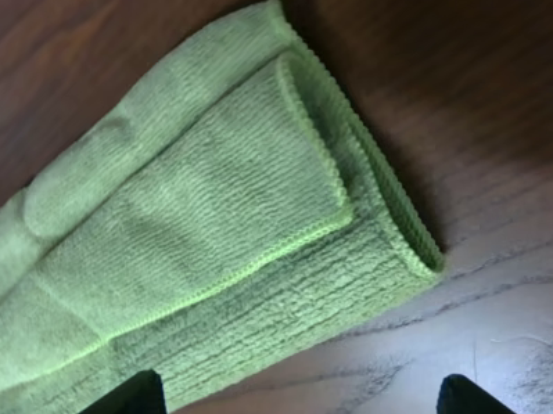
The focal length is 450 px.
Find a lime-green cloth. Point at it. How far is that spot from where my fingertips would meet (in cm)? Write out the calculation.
Where the fingertips would meet: pixel (297, 407), depth ≈ 9.5 cm
Lime-green cloth: pixel (214, 236), depth ≈ 16.0 cm
Forward = object depth − fingertip depth = 16.0 − 9.5 = 6.5 cm
Right of the fingertips ≈ -3.0 cm
Down from the fingertips ≈ -3.7 cm
Distance = √(forward² + right² + down²) = √(6.5² + (-3.0)² + (-3.7)²) = 8.1 cm
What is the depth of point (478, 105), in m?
0.137
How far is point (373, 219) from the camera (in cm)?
13.5
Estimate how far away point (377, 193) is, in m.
0.137
